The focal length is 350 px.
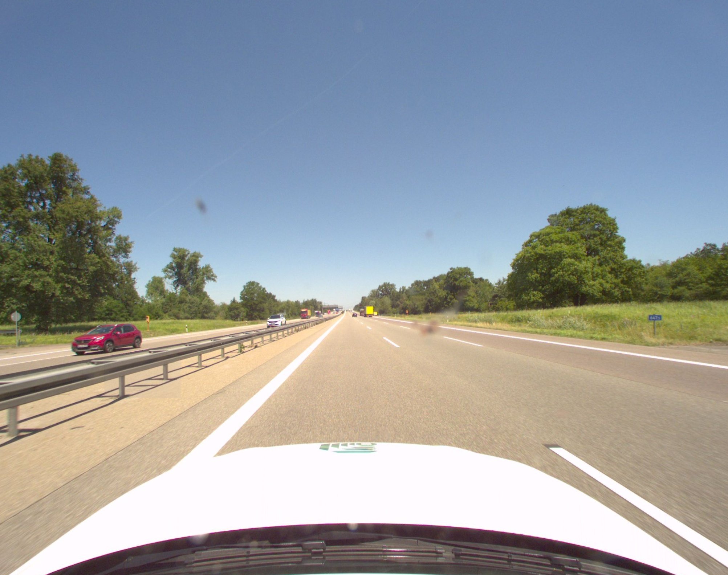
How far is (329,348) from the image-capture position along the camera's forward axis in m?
14.9

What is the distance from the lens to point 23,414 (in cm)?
532

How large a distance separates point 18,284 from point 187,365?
4082 centimetres

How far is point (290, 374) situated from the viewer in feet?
28.3

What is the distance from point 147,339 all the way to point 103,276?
35465 millimetres

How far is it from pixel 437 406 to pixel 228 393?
389 cm

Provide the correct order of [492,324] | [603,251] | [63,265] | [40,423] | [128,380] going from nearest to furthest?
[40,423]
[128,380]
[492,324]
[63,265]
[603,251]

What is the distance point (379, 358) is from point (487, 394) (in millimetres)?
5440

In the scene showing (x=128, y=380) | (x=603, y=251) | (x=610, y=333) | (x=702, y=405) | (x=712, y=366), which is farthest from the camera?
(x=603, y=251)

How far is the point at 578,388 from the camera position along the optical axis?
6906mm

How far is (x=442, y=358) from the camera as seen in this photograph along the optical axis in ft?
37.9

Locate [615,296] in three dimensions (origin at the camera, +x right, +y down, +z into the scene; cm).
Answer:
(3540, 148, 5212)

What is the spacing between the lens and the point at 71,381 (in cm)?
491

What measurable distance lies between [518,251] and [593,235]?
11.4 metres

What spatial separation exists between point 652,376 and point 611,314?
2283 cm

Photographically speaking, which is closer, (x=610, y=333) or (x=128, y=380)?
(x=128, y=380)

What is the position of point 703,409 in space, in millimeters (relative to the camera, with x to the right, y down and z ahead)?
(5092, 1829, 5516)

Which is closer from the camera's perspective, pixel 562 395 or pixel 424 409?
pixel 424 409

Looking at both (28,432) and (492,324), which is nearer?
(28,432)

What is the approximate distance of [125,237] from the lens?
155 feet

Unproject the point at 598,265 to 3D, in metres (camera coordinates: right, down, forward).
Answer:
(32.30, -2.83, 51.24)

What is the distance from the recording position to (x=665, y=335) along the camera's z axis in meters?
16.1

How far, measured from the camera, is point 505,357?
11.9 m
